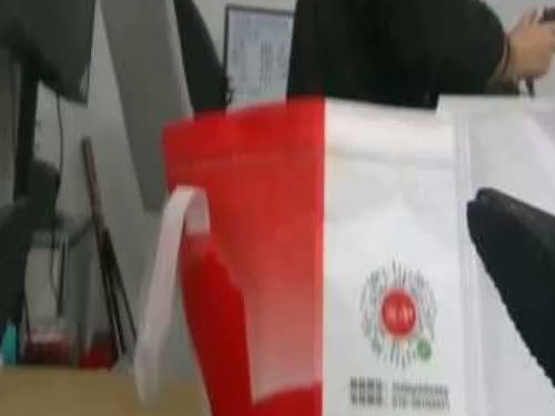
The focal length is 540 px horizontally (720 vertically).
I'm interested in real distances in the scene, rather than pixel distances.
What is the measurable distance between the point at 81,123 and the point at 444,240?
2.668m

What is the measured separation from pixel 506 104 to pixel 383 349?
0.440 feet

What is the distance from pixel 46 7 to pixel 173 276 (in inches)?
28.33

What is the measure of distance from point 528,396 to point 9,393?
25.28 inches

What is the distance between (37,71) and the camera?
108.0 cm

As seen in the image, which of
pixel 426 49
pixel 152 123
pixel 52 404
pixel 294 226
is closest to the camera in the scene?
pixel 294 226

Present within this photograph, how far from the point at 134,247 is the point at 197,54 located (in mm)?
1250

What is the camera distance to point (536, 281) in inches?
4.29

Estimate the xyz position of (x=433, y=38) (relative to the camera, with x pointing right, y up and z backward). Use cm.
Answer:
(26.8, 22.3, -97.7)

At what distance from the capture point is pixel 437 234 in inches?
13.45

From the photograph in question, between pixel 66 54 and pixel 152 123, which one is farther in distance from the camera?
pixel 152 123

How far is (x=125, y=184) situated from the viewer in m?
2.796

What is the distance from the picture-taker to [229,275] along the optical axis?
0.355 metres

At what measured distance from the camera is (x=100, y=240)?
2791mm

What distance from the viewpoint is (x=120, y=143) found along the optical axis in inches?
109.57

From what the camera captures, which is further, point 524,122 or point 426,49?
point 426,49

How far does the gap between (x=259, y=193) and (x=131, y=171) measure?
257.2 cm

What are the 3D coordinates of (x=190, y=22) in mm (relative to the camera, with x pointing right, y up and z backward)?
(-290, 458, -1755)

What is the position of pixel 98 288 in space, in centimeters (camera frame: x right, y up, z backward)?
(-95.3, -32.7, -281.6)

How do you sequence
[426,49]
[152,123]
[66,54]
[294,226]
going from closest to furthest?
[294,226] < [426,49] < [66,54] < [152,123]

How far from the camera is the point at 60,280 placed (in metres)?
1.961

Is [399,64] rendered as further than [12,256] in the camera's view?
Yes

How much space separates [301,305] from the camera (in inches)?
13.04
